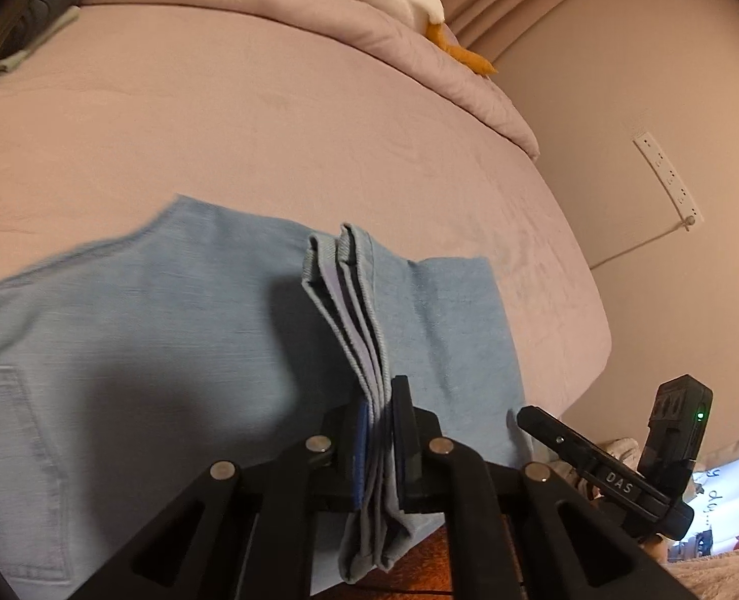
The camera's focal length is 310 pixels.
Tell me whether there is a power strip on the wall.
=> Yes, there is a white power strip on the wall.
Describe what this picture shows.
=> A black gripper pinches a folded part of a light blue denim garment lying on a bed with pale pink bedding, with a power strip on the wall to the right and another black device marked "DAS" nearby.
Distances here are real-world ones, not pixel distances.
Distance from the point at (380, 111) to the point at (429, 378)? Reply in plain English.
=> Around 0.357 m, point to point.
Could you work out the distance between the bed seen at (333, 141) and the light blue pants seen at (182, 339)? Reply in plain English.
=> That's roughly 0.233 m.
